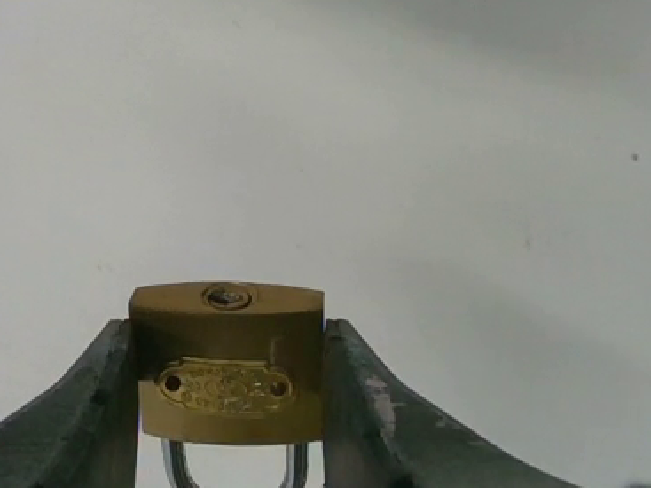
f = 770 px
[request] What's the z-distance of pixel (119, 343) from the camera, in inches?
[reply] approx. 4.9 inches
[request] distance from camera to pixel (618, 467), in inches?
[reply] approx. 13.1 inches
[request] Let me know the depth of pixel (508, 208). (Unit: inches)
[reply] approx. 13.9 inches
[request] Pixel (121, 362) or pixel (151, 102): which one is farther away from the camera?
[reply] pixel (151, 102)
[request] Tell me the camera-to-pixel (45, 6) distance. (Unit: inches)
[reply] approx. 24.0 inches
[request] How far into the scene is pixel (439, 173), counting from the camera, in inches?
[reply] approx. 14.8 inches
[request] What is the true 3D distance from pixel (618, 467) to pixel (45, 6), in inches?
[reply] approx. 21.0 inches
